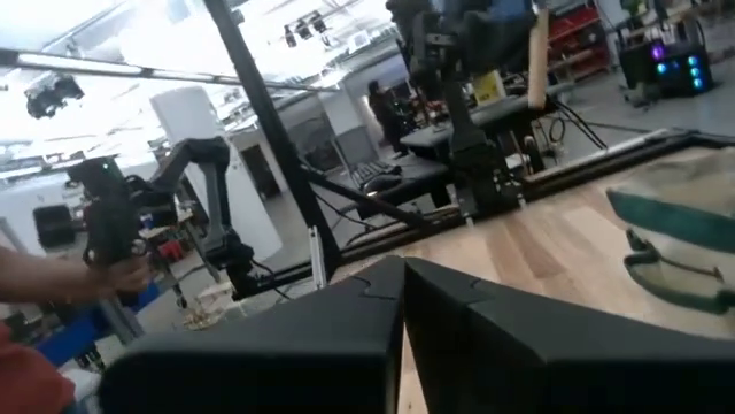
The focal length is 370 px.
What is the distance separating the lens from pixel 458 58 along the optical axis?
45.0 cm

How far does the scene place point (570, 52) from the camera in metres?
4.509

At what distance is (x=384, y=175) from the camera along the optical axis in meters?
1.146

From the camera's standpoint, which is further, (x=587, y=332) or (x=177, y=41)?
(x=177, y=41)

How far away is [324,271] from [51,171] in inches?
159.69

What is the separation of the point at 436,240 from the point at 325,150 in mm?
3620

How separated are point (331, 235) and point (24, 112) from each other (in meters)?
3.997

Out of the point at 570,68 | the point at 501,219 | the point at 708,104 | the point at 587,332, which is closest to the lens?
the point at 587,332

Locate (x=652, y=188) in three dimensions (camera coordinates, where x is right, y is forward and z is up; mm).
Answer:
(231, 300, 17)

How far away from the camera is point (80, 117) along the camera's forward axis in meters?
3.533

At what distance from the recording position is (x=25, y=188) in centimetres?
339.3

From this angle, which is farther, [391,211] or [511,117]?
[511,117]

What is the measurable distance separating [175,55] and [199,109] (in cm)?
53.8

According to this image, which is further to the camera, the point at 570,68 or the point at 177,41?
the point at 570,68

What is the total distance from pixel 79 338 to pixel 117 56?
2.384m

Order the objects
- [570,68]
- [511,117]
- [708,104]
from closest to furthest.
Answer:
[511,117], [708,104], [570,68]

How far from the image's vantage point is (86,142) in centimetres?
360.9

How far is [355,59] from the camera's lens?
4.225 m

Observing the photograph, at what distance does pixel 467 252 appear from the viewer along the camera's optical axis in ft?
2.095

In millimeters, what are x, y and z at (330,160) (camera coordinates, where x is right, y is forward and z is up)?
(-431, 4270, 558)

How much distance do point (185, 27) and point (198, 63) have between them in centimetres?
39.0

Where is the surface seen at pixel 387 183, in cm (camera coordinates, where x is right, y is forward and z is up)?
(5.8, 110.9, 7.7)

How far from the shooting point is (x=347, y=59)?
13.853 feet
